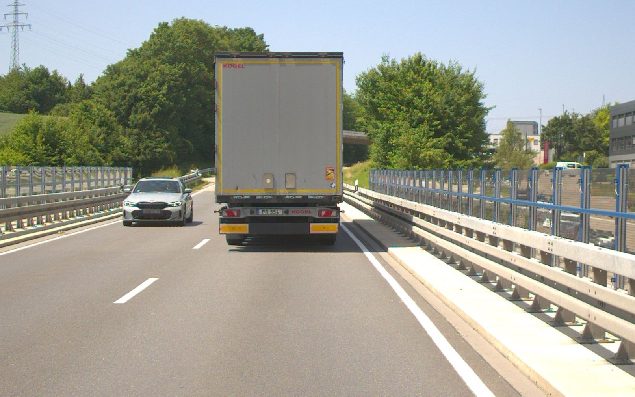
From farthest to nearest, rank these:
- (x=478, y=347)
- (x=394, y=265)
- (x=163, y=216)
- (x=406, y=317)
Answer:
(x=163, y=216), (x=394, y=265), (x=406, y=317), (x=478, y=347)

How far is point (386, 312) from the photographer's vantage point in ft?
50.6

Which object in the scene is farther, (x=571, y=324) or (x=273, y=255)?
(x=273, y=255)

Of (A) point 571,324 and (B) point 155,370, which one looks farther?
(A) point 571,324

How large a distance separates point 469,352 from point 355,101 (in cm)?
1457

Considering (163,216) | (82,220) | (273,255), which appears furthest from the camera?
(163,216)

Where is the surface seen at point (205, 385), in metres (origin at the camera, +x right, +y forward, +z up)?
(-0.84, 10.14, -1.39)

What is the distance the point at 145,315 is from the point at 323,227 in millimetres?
11231

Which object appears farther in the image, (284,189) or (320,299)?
(284,189)

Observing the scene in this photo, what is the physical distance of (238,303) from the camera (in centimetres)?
1629

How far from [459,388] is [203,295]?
767 centimetres

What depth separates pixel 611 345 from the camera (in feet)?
38.2

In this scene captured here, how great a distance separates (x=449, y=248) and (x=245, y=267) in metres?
4.50

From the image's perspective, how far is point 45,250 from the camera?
26.1 m

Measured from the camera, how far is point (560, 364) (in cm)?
1069

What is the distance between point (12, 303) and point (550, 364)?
7.81 metres

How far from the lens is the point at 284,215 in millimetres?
27490

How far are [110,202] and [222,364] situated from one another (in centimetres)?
3713

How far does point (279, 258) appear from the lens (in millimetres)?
24483

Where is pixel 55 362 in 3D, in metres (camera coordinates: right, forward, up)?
(-2.19, 11.33, -1.36)

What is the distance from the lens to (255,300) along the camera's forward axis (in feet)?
55.2

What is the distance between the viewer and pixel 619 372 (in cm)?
1021

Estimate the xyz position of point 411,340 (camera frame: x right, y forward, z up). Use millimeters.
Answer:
(904, 12965, -1356)
